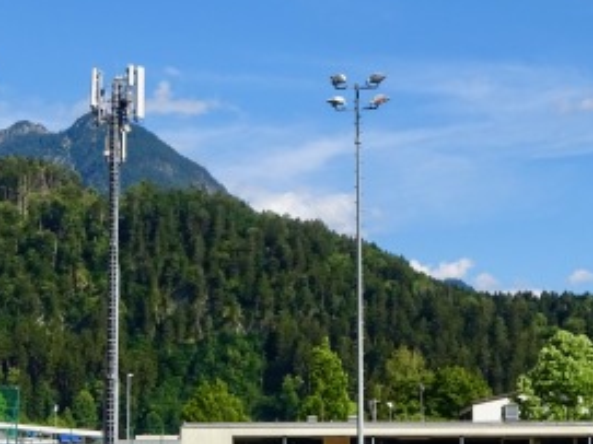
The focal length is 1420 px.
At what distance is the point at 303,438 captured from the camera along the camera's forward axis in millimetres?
63473

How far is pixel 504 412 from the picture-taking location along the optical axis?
7497 centimetres

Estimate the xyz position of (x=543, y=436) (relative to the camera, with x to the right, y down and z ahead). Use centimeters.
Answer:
(1098, 952, 6251)

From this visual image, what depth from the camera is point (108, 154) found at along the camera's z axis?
236 ft

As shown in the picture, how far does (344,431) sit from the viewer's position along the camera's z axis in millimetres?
61367

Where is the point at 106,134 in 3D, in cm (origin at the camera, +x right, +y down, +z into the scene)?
(-978, -449, 7378)

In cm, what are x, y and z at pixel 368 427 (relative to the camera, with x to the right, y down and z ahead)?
(306, 874, 6003)

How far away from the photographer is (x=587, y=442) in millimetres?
63580

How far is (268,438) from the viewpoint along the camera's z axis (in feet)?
204

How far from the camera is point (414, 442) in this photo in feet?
214

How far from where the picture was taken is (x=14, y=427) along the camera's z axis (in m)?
65.8

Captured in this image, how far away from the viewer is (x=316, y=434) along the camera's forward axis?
6169cm
